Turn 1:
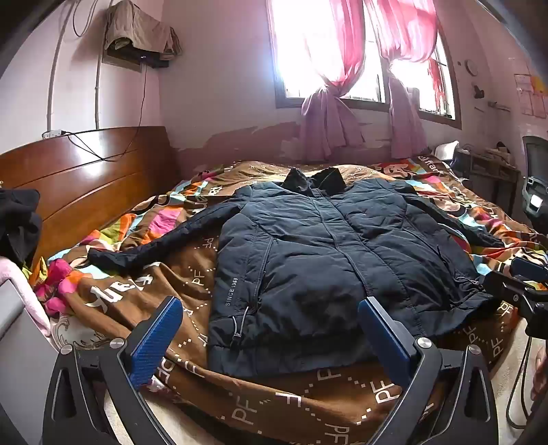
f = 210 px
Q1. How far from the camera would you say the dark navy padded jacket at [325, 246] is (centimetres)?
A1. 37.2

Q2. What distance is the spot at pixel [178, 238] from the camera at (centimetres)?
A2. 46.0

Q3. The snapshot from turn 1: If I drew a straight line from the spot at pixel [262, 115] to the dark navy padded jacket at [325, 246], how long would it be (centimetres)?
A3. 133.4

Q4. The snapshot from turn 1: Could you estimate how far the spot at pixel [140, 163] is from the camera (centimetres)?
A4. 102.9

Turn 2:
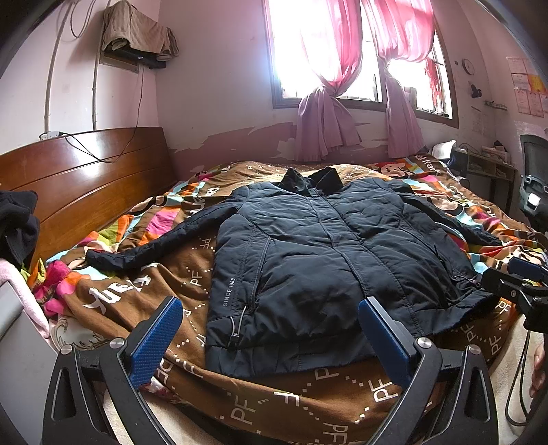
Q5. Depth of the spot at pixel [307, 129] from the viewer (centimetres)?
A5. 130.4

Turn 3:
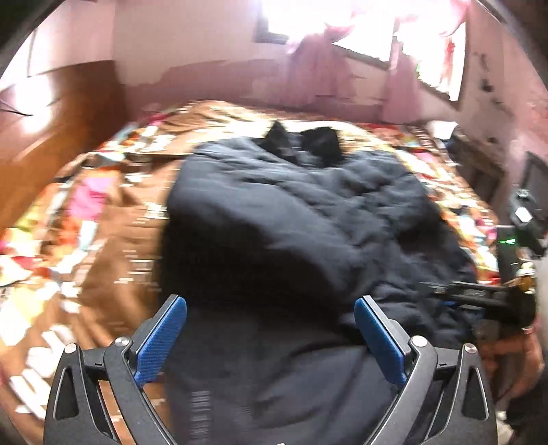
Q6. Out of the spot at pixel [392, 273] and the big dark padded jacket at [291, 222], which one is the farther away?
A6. spot at pixel [392, 273]

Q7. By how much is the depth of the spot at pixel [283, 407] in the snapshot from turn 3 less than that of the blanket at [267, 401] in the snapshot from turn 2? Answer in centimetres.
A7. 4.0

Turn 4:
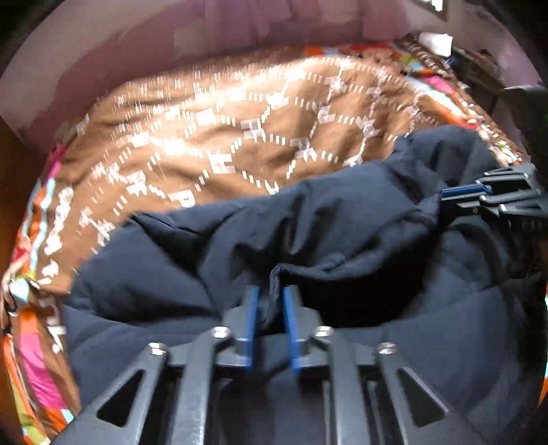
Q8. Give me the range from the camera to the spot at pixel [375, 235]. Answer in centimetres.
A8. 11.8

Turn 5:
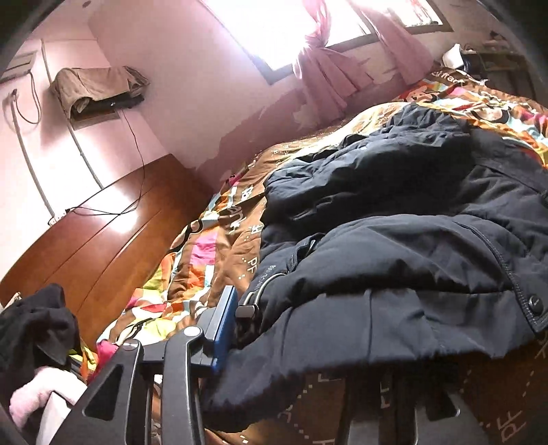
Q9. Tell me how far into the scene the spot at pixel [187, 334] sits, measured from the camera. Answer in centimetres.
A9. 7.5

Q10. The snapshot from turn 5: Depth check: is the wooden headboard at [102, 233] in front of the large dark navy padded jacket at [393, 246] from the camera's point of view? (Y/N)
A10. N

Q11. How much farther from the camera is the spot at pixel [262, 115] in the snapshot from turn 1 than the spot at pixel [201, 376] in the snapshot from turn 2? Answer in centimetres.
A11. 115.6

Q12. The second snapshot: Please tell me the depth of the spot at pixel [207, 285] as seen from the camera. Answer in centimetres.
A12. 36.7

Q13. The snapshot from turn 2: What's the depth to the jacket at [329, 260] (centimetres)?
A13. 31.5

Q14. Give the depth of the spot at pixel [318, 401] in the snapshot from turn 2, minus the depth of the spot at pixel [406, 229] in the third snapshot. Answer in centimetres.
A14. -13.3

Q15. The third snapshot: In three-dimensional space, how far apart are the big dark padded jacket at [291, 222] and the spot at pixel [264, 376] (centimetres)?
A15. 13.9

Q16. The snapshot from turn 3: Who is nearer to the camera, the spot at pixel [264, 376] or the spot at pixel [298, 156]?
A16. spot at pixel [264, 376]

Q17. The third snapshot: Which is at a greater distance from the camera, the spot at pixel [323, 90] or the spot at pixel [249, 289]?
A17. spot at pixel [323, 90]

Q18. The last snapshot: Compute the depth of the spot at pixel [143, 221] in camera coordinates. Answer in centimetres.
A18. 91.3

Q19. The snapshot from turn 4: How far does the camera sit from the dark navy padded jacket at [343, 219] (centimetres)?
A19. 12.8

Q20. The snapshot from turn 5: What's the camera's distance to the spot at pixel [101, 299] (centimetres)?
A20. 57.0

